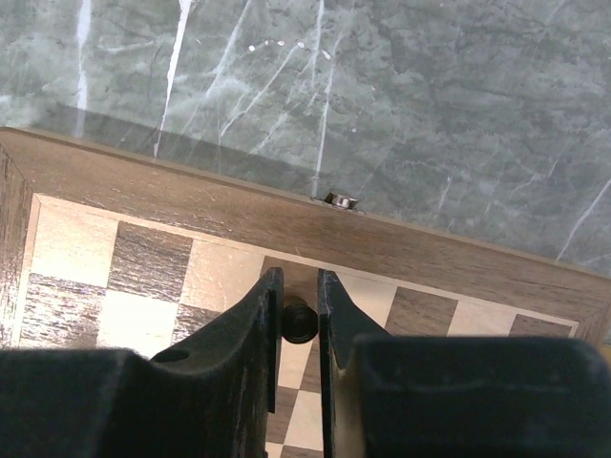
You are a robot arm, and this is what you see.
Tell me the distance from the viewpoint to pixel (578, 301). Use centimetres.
19.5 centimetres.
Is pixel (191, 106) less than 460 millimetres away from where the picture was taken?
Yes.
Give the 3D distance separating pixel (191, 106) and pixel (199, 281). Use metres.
0.078 metres.
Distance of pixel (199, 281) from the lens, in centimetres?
18.0 centimetres.
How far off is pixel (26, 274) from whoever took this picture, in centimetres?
17.4 centimetres.
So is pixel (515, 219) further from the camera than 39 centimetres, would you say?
No.
